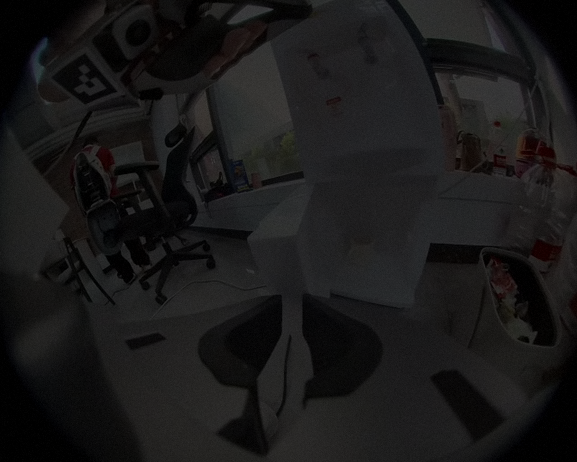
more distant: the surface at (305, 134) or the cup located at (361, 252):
the cup located at (361, 252)
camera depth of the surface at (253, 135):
104.6 cm
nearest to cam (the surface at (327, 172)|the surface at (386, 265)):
the surface at (327, 172)
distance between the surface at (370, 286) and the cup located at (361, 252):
11.8 cm
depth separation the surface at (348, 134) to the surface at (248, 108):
69.4 cm
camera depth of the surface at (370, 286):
39.1 cm
